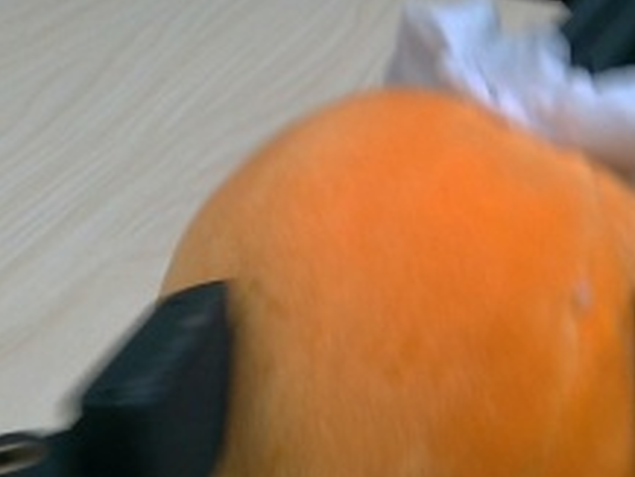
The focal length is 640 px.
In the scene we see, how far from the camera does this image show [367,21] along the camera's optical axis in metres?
0.405

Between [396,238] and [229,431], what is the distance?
3.5cm

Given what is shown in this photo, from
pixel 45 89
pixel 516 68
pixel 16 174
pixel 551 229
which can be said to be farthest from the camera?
pixel 45 89

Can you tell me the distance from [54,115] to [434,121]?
261 millimetres

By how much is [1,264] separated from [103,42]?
0.610 feet

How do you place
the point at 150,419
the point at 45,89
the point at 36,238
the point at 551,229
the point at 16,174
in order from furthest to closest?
the point at 45,89 > the point at 16,174 > the point at 36,238 > the point at 551,229 > the point at 150,419

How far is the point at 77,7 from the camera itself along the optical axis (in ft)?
1.380

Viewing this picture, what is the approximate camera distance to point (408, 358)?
82mm

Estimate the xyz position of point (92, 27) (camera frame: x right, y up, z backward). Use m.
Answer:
(-0.131, 0.123, -0.396)

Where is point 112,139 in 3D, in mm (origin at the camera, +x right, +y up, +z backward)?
(-93, 45, -305)

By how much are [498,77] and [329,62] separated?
23.3 cm

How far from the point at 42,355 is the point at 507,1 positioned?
14.83 inches

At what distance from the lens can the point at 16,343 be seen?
21.2 centimetres

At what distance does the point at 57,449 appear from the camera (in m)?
0.066

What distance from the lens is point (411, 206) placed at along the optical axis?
9.2 centimetres

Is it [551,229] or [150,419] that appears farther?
[551,229]

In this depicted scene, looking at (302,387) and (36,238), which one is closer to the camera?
(302,387)

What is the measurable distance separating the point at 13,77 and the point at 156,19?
0.316 ft

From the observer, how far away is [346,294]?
8.8 cm

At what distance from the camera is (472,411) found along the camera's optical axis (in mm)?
78

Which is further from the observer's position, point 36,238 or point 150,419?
point 36,238

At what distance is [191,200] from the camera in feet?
0.882

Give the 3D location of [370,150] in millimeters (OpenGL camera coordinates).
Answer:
(8, 14, -100)
